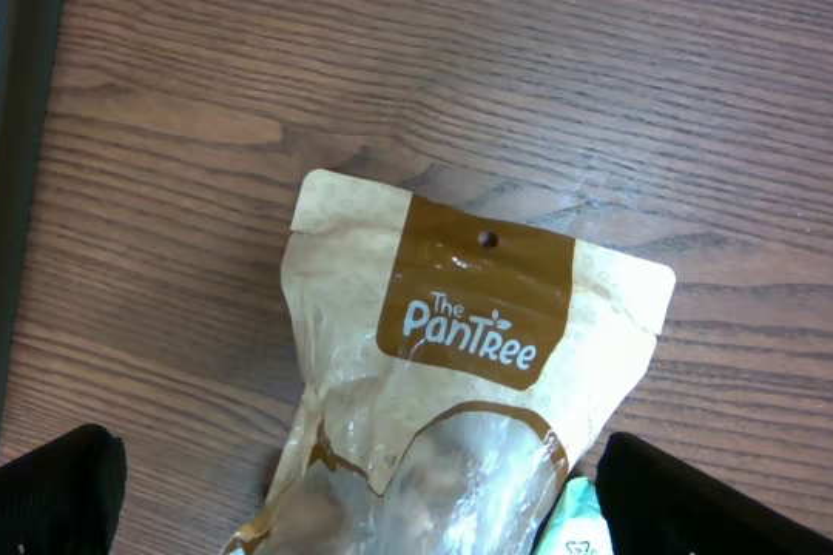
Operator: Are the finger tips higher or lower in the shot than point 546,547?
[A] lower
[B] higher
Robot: B
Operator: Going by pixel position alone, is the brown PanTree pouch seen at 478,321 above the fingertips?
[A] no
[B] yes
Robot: B
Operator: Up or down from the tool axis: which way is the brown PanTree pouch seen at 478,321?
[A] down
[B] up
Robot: A
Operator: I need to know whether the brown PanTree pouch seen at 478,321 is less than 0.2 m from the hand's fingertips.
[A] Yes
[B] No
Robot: A
